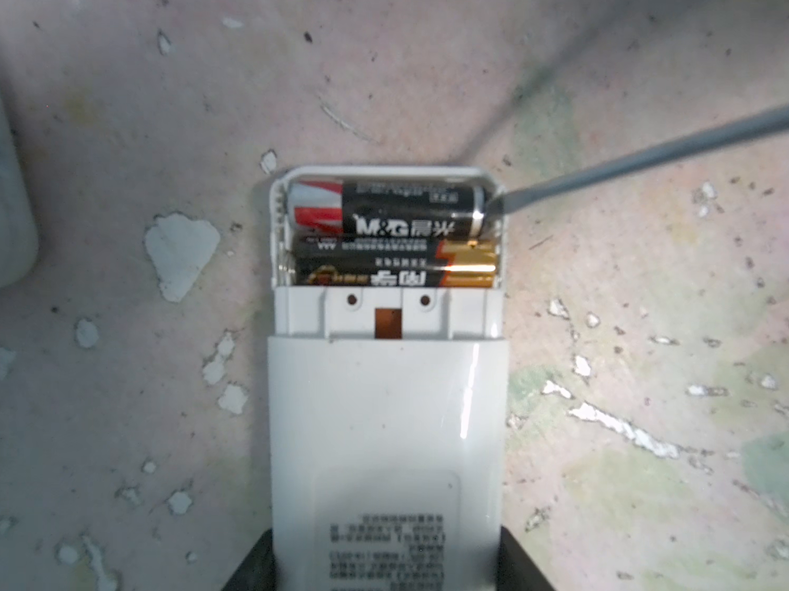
Camera directions only: what left/right, up/down and forward/back move takes the red-and-black battery near column 356, row 207 to the black-and-gold battery near column 359, row 262?
Right: 0.0 in; down: 0.5 in; forward: 0.1 in
Is the black-and-gold battery near column 359, row 262 wider than 0.94 in across? True or false?
False
